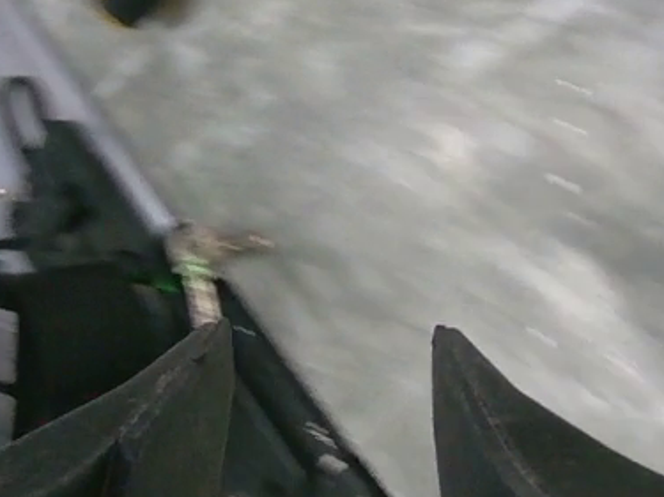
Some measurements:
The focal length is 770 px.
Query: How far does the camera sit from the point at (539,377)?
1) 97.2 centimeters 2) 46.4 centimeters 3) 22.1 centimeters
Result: 3
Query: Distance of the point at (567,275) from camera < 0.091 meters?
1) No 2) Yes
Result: 1
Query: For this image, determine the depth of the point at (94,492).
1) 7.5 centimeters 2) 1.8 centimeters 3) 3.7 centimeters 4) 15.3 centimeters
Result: 1
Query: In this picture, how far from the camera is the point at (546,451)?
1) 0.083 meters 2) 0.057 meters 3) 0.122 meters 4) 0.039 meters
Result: 1
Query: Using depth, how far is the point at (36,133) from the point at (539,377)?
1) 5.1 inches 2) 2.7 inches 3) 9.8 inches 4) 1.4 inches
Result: 3
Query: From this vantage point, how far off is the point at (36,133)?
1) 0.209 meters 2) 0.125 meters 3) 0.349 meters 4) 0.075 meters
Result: 3
